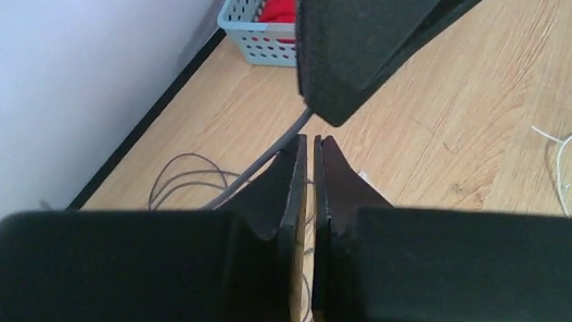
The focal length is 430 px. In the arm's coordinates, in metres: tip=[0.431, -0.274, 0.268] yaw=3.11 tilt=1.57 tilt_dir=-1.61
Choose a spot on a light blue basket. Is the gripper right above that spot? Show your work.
Light blue basket: pixel (257, 39)
Going straight down, the gripper lands at: (381, 317)
Gap right in the image ≈ -0.100 m
Gap up in the image ≈ 0.279 m
Image right, in the arm's axes = (cos(yaw), sin(yaw)) = (cos(3.11), sin(3.11)) = (-1.000, 0.032)
Image up, in the arm's axes = (-sin(yaw), cos(yaw)) = (-0.032, -1.000)
Move = gap right * image right + gap up * image up = -0.100 * (-1.000, 0.032) + 0.279 * (-0.032, -1.000) = (0.091, -0.282) m
New position = tip + move = (0.431, -0.274) + (0.091, -0.282) = (0.522, -0.556) m
Distance to move = sqrt(0.091^2 + (-0.282)^2) = 0.296 m
Lined up (within 0.02 m)? 0.296 >= 0.02, so no
